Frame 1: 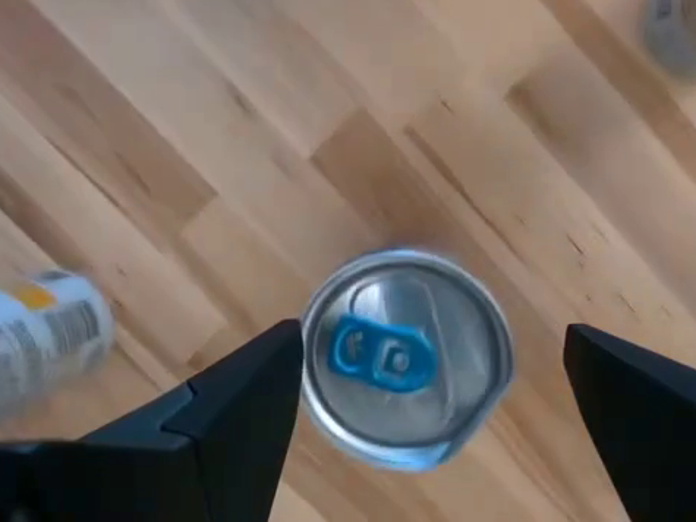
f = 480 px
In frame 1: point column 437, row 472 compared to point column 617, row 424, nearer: Point column 617, row 424
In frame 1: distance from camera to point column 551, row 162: 22 centimetres
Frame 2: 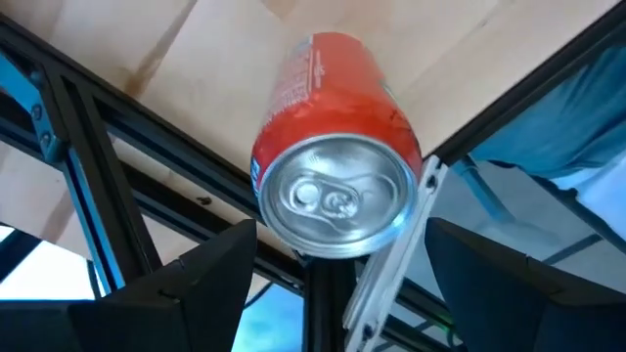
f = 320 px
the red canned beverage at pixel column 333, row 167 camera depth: 11 centimetres
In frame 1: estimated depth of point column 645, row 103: 21 centimetres
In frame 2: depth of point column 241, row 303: 9 centimetres
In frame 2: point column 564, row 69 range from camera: 20 centimetres
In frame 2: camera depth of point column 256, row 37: 19 centimetres
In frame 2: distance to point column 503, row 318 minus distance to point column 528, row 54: -13 centimetres
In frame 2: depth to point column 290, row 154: 10 centimetres
